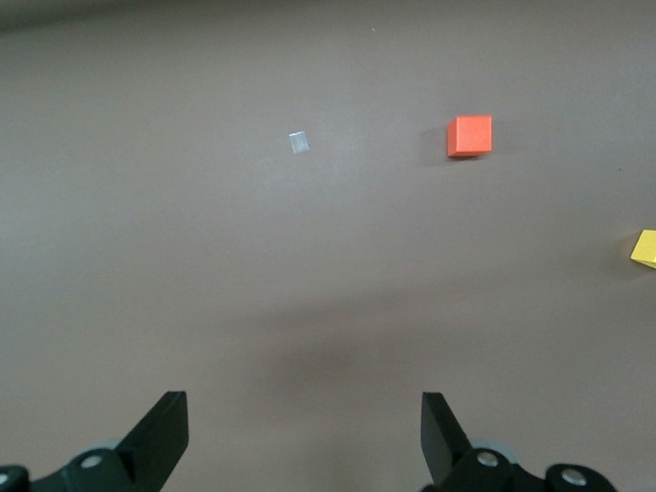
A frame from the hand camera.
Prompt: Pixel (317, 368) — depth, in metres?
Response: 0.633 metres

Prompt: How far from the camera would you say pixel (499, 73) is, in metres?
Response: 0.582 metres

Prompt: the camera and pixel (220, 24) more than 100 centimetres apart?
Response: No

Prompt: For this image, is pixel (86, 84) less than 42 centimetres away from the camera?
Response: No

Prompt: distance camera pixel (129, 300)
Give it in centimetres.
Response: 62.0 centimetres

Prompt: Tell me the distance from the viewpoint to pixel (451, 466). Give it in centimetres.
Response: 11.4 centimetres

